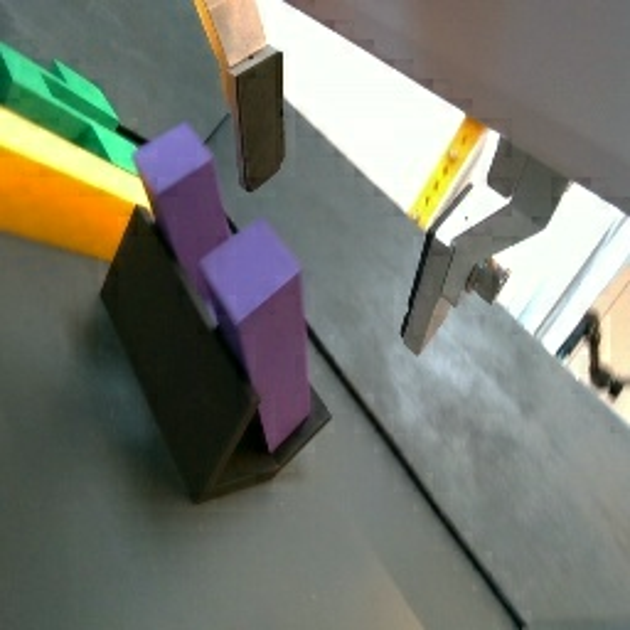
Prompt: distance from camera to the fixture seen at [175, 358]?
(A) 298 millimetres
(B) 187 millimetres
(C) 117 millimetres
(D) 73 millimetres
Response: (B)

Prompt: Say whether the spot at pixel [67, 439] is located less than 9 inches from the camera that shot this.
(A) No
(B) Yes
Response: (B)

